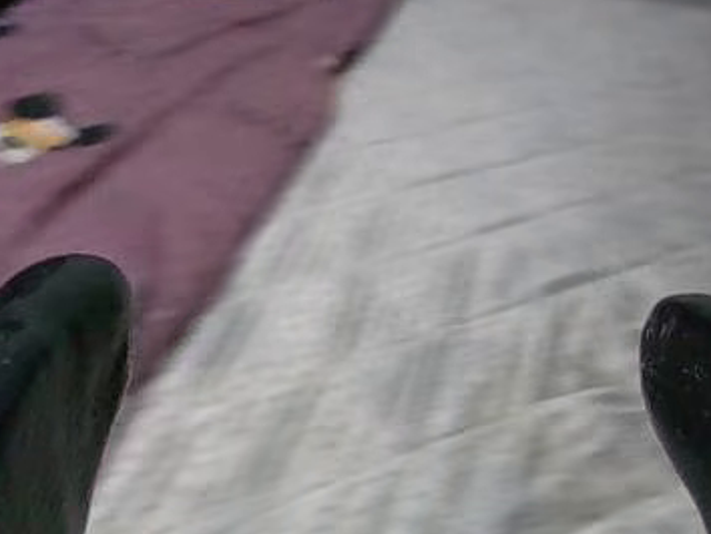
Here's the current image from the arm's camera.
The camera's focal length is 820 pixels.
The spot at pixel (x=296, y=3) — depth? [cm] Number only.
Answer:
108.3
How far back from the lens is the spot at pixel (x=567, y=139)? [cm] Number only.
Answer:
88.9
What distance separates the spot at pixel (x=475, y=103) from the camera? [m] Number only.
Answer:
0.946
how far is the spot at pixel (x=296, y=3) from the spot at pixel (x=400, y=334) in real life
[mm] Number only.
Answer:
629
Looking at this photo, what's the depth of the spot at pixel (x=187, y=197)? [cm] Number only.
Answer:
69.3
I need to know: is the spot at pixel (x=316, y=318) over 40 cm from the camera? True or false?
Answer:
True.
